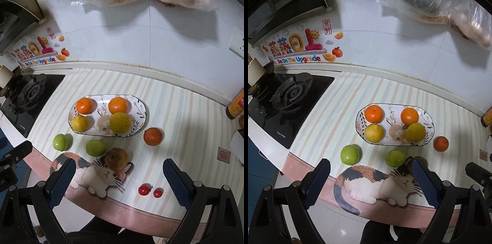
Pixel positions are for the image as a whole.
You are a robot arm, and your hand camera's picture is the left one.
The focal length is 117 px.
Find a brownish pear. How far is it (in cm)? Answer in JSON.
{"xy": [116, 159], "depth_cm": 29.0}
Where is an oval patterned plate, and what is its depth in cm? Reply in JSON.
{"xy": [141, 111], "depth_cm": 37.4}
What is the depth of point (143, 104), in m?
0.371
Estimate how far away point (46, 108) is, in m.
0.480
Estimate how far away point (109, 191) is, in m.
0.308
